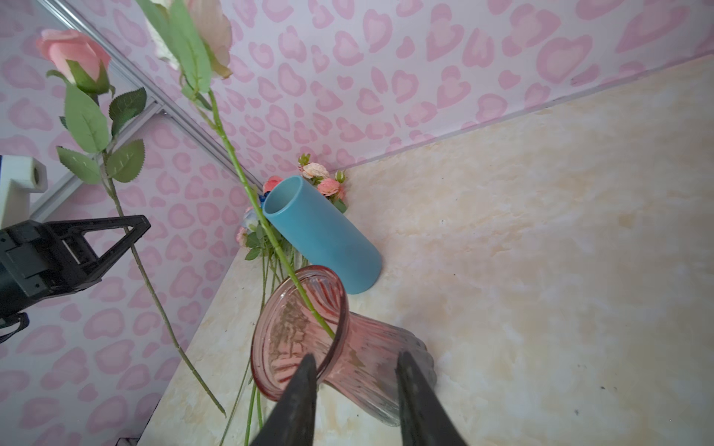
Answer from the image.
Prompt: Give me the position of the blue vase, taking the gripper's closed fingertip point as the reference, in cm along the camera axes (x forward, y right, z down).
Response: 25.5, -4.6, -3.8

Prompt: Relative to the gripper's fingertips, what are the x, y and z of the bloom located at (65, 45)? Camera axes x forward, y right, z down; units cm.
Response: 17.2, -30.6, -22.9

